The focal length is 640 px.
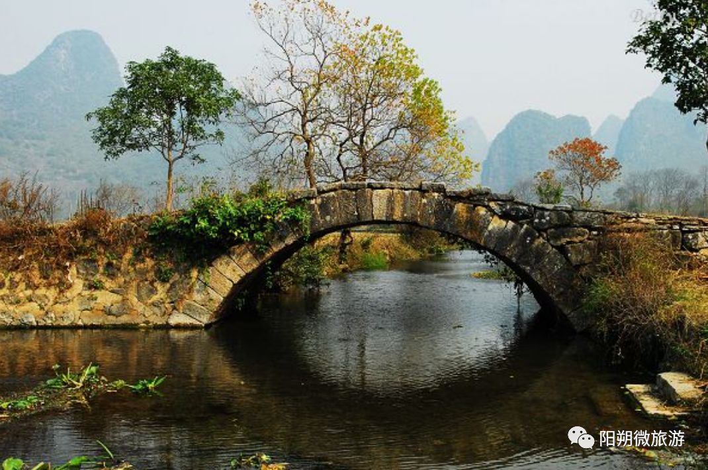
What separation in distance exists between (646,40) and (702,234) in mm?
6257

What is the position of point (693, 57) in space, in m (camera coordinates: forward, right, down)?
(14.75, 7.85, -4.09)

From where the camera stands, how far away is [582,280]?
1131 centimetres

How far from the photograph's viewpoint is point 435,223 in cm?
1163

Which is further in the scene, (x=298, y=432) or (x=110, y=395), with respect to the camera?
(x=110, y=395)

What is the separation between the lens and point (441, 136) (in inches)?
937

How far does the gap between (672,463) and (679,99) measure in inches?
476

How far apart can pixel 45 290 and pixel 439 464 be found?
30.8 feet

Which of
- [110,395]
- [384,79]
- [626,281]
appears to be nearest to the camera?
[110,395]

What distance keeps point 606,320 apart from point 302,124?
15.3m

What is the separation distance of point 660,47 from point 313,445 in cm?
1325

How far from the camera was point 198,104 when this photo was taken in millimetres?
20750

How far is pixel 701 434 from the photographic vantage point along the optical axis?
249 inches

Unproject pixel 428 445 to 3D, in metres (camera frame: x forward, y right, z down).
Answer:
(6.34, 0.74, 2.09)

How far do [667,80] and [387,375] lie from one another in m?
11.0

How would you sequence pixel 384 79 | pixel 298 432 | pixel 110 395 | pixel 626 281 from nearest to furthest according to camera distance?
pixel 298 432 → pixel 110 395 → pixel 626 281 → pixel 384 79

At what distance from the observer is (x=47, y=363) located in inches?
370

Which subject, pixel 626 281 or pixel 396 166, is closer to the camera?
pixel 626 281

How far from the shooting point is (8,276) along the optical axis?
40.3 feet

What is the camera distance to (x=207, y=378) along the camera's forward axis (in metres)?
8.88

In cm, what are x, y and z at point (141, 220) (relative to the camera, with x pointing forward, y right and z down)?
(1250, -415, -28)

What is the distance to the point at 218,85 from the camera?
840 inches

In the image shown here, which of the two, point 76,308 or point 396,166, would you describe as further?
point 396,166
